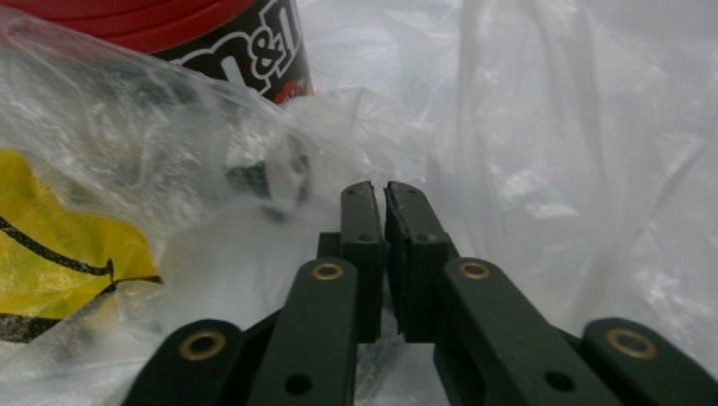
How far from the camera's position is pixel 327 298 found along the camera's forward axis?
0.063 metres

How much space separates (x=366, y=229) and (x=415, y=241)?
1.2 cm

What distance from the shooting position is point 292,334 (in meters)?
0.055

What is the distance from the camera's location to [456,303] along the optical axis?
0.065 m

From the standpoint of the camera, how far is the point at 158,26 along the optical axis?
0.101m

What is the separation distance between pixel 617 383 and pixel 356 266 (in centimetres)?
4.8

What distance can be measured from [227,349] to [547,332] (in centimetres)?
4.9

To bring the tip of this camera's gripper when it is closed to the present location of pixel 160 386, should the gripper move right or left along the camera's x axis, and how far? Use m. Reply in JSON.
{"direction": "left", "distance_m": 0.035}

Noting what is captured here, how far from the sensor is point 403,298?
0.259ft

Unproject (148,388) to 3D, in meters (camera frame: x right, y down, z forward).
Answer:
(-0.028, 0.025, 0.048)

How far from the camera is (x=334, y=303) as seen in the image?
6.2 cm

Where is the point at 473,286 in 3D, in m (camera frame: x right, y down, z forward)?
(0.021, 0.015, 0.067)

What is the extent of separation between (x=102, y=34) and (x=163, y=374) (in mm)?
95

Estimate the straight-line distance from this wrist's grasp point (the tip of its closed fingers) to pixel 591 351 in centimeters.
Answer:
6.4

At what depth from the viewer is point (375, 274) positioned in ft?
0.258

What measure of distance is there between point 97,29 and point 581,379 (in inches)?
5.20

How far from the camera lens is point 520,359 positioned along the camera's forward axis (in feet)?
0.170

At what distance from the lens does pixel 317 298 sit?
0.063 m

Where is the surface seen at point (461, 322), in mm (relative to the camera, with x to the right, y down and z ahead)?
(18, 21, 63)

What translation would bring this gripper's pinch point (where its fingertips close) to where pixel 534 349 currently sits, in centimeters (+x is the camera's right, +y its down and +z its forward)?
(1.7, 1.5, -5.9)
